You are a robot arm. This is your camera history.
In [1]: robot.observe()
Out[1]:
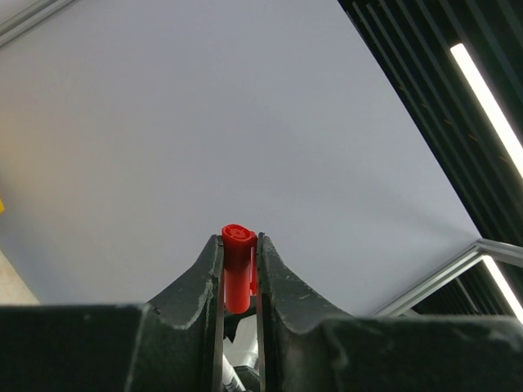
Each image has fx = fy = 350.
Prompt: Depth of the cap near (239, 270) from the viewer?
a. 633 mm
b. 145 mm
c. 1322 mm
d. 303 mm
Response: b.

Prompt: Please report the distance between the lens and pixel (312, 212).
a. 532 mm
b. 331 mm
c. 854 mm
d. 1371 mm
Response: c.

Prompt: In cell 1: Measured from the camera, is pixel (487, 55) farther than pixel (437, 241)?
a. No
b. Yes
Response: b.

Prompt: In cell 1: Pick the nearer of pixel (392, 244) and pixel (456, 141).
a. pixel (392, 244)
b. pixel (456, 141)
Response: a.

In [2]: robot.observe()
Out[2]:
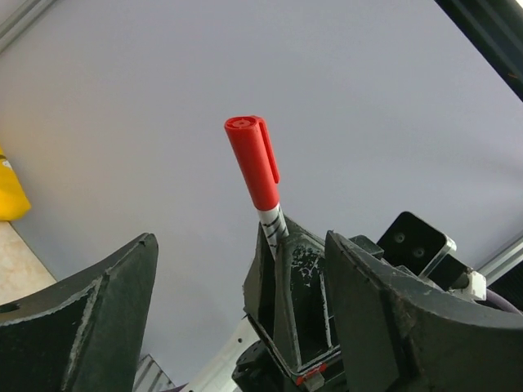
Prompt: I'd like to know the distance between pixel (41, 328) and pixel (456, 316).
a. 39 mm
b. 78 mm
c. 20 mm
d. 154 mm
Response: b.

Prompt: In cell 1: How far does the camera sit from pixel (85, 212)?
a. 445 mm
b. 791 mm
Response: b.

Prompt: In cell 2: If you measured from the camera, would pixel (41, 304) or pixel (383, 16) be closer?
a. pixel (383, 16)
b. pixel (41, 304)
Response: b.

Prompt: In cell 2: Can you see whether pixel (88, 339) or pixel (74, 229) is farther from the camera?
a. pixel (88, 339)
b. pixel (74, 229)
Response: b.

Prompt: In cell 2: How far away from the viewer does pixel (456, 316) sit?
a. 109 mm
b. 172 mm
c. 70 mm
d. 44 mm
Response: c.

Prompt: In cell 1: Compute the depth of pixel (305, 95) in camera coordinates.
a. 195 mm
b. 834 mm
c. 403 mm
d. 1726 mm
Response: b.

